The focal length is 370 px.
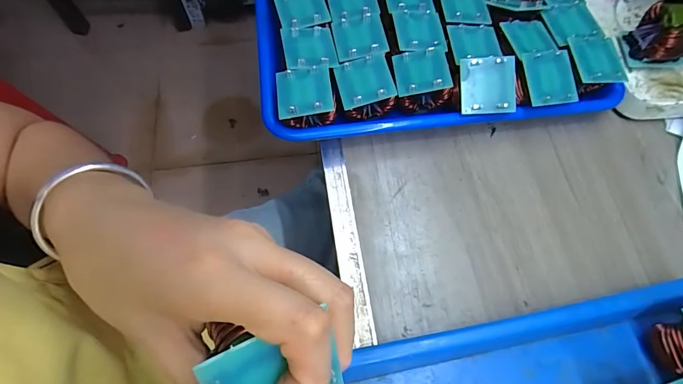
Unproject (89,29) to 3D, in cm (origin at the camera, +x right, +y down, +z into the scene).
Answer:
(-98.1, -63.2, 146.7)

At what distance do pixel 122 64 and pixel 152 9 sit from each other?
28.5 cm

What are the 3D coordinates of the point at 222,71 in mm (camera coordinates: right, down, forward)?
(-457, -464, 1444)

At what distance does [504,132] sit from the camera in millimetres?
356

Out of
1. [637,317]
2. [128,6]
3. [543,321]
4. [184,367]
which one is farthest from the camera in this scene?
[128,6]

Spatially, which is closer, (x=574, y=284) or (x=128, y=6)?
(x=574, y=284)

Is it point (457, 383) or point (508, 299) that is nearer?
point (457, 383)

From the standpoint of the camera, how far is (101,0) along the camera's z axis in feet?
4.403

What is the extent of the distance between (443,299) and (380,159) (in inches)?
5.25

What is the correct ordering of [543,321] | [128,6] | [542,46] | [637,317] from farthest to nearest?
[128,6] > [542,46] > [637,317] > [543,321]

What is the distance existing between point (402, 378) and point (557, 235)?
177mm

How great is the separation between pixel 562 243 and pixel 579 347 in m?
0.082

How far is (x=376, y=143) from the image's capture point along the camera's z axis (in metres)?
0.347

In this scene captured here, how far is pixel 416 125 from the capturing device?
32.4cm

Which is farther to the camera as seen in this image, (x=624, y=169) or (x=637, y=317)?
(x=624, y=169)

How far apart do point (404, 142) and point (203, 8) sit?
4.326 feet

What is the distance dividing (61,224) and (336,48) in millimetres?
255

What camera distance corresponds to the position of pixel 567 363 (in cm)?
26.7

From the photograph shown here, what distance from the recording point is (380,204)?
1.053ft

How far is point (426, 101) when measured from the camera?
342 millimetres

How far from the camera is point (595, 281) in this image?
297 millimetres

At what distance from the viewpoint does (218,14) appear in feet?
4.564

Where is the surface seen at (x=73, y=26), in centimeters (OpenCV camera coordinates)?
(-99.1, -61.4, 139.2)
